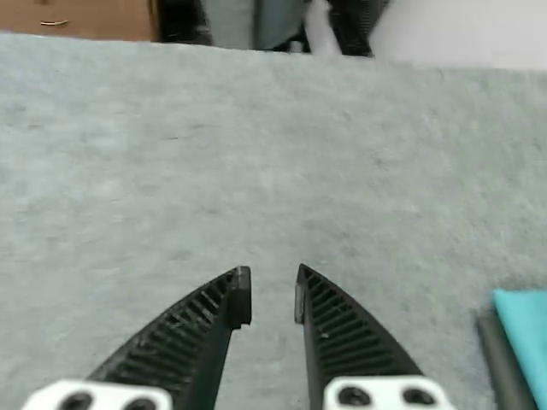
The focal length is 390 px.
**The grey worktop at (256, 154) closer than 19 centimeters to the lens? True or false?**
False.

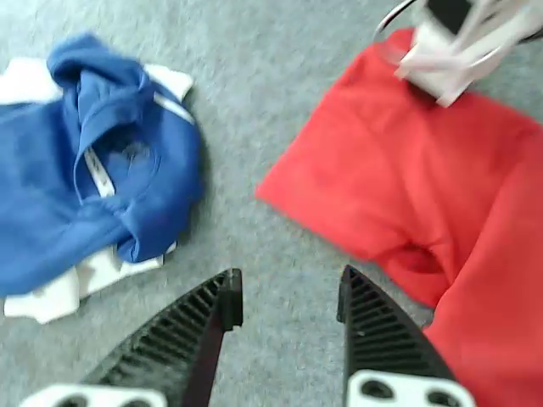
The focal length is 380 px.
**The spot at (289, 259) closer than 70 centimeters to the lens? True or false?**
True.

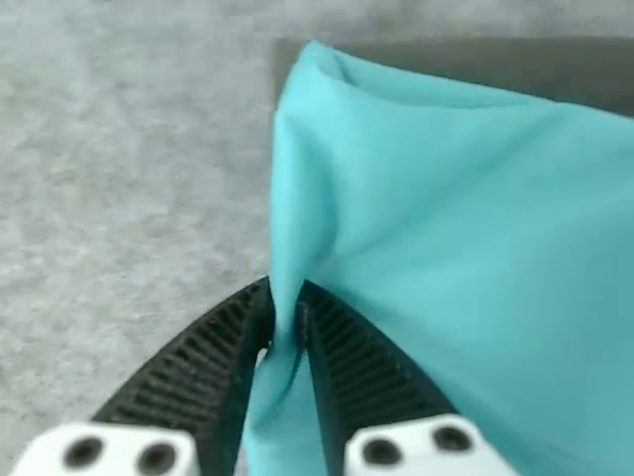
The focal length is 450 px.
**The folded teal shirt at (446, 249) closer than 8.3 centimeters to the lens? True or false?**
False.

